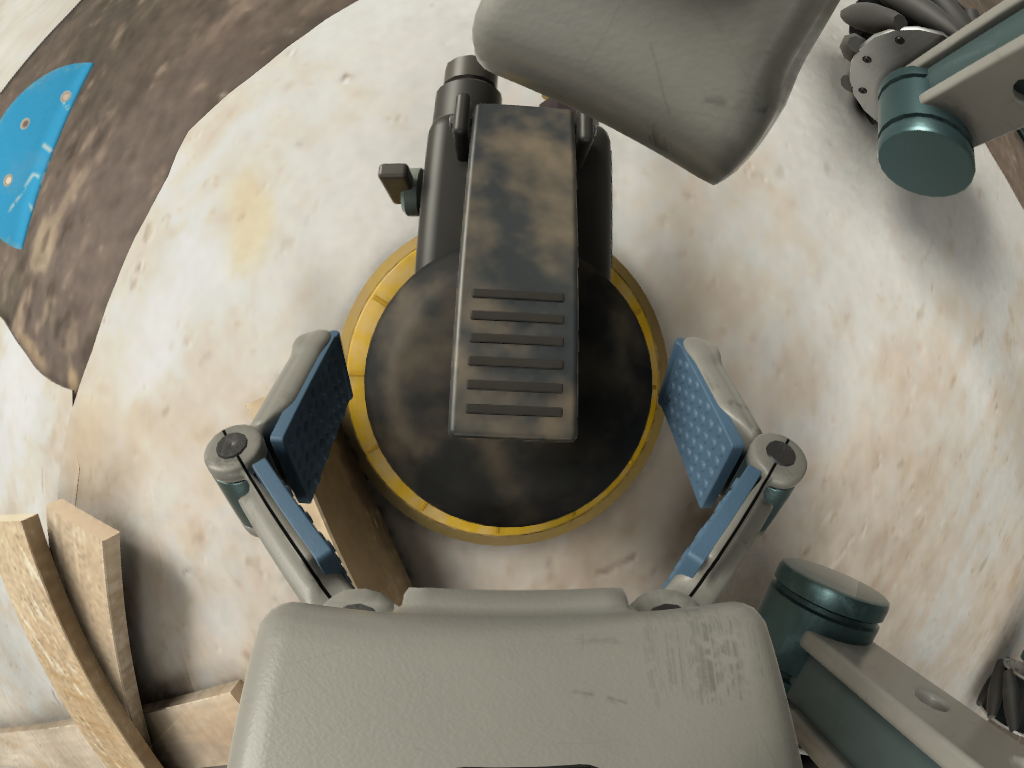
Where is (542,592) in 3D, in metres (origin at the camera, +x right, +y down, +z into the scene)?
(0.004, 0.029, 0.061)

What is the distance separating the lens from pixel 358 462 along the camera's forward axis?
19.5 cm

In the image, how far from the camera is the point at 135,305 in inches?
7.69

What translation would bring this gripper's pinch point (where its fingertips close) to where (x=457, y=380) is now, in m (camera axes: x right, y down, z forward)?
(-0.010, 0.005, -0.040)

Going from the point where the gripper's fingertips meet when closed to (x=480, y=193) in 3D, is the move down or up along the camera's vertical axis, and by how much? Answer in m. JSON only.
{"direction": "up", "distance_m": 0.039}

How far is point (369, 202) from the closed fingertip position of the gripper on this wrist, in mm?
121

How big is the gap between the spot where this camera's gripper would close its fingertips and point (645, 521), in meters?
0.122

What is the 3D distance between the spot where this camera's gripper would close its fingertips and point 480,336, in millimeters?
40

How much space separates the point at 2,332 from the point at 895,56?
0.600 meters

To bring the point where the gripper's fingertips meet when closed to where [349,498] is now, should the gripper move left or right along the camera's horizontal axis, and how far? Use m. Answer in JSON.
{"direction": "left", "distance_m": 0.065}

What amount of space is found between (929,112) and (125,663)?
1.735 feet

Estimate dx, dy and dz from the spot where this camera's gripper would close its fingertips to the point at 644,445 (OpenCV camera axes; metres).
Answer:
(0.058, 0.032, 0.056)

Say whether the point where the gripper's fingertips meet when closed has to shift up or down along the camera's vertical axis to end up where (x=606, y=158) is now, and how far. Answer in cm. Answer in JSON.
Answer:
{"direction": "up", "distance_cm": 6.3}

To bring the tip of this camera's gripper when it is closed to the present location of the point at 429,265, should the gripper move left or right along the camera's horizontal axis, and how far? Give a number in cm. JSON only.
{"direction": "left", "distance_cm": 2.1}

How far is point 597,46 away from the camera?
0.091 ft

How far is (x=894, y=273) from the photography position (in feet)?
0.702

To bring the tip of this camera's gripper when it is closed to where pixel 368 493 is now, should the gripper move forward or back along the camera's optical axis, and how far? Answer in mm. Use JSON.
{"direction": "forward", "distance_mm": 62}

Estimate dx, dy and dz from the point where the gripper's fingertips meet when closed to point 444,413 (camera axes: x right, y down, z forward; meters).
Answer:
(-0.015, 0.013, -0.022)

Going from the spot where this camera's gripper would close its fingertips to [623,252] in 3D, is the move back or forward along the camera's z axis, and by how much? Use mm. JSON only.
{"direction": "forward", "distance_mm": 70}

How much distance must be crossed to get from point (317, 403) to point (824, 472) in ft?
0.815
